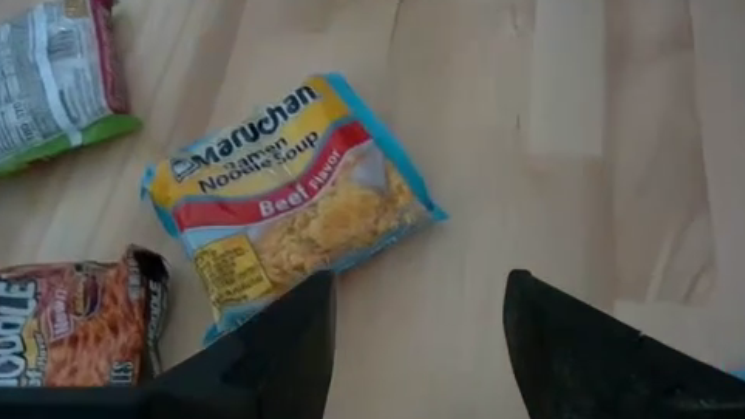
With y measured downward from the top of the image, whose center has the lower y number, the silver-green packet seen at (x=39, y=76) or the blue-edged yellow beef packet seen at (x=285, y=192)? Answer: The silver-green packet.
If a laser pointer's dot moved from the silver-green packet seen at (x=39, y=76) to the blue-edged yellow beef packet seen at (x=285, y=192) on a screen displaying this picture, would it travel right or left? Answer: Right.
To stop the blue-edged yellow beef packet seen at (x=285, y=192) from being pushed sideways into the dark noodle packet seen at (x=54, y=325), which side of the blue-edged yellow beef packet seen at (x=285, y=192) should a stopper go on, left or right, as the camera sees it? Answer: Left.
Compared with the dark noodle packet seen at (x=54, y=325), does the blue-edged yellow beef packet seen at (x=285, y=192) have more room between it and the photo's bottom edge? Answer: Yes.
